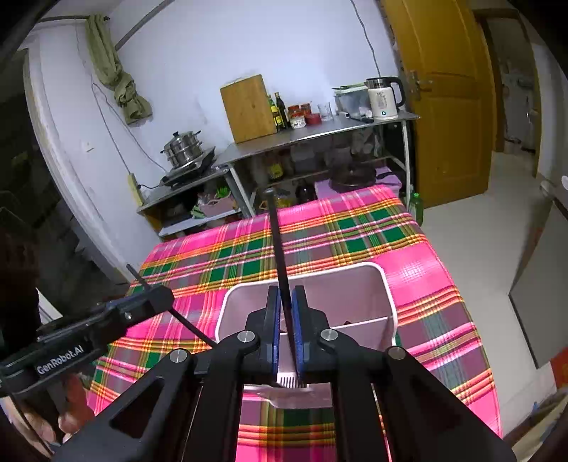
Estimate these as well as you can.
Of the spot at pixel <122, 146> and the spot at pixel <444, 329>, the one sitting further away is the spot at pixel <122, 146>.
Of the spot at pixel <455, 179> and the spot at pixel <430, 86>, nearest the camera position is the spot at pixel <430, 86>.
From where the picture was taken, the spot at pixel <179, 309> is about forty centimetres away.
The spot at pixel <459, 238> lies at roughly one hundred eight centimetres from the camera.
The z-distance from the camera to the spot at pixel <417, 153> is one hundred eleven centimetres.
The distance of the spot at pixel <122, 146> from the spot at pixel <444, 329> is about one hundred seventy-nine centimetres.
